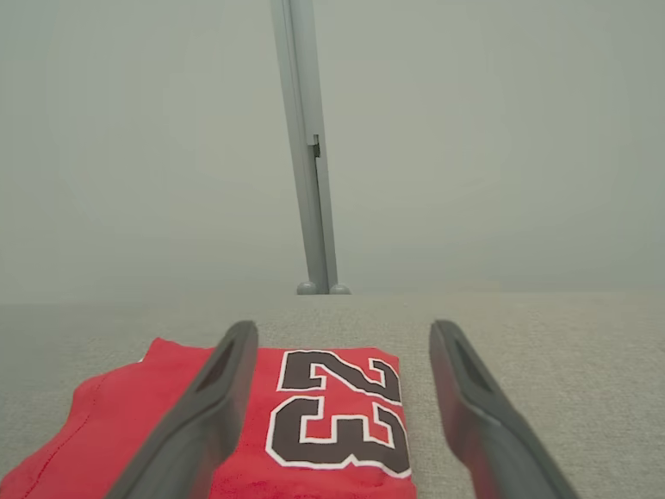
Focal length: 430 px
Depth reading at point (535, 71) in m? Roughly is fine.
0.63

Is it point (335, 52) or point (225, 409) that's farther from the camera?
point (335, 52)

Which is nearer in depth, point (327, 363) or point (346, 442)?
point (346, 442)

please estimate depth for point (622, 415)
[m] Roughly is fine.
0.25

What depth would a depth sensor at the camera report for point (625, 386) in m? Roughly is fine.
0.28

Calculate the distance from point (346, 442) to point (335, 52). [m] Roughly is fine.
0.60

